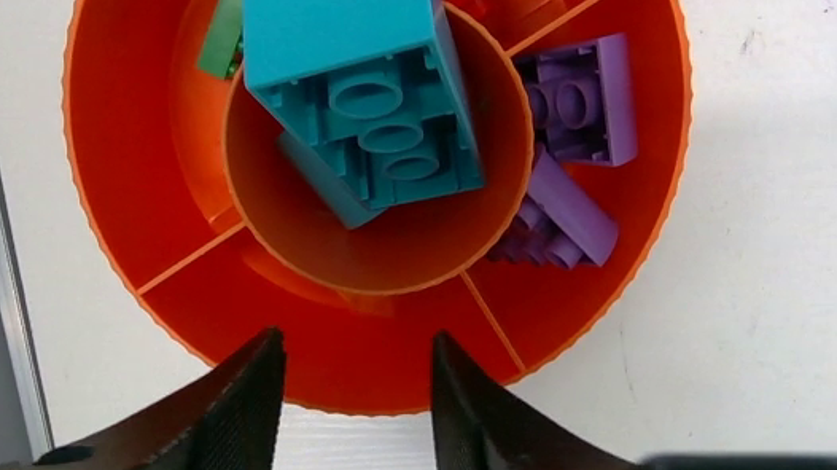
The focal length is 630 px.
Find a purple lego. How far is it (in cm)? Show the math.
Location: (578, 85)
Endpoints: (570, 46), (598, 163)
Size in pixels = √((598 − 570)² + (163 − 46)²) = 120 px
Actual size ≈ 3.0 cm
Distance from the camera = focal length × actual size ÷ size in pixels = 630 × 3.0 ÷ 120 = 15.8 cm
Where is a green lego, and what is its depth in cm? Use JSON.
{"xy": [220, 54], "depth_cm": 18.9}
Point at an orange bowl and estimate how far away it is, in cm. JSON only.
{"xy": [144, 113], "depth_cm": 17.4}
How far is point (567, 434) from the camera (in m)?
0.086
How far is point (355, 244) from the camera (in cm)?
15.8
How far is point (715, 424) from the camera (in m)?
0.263
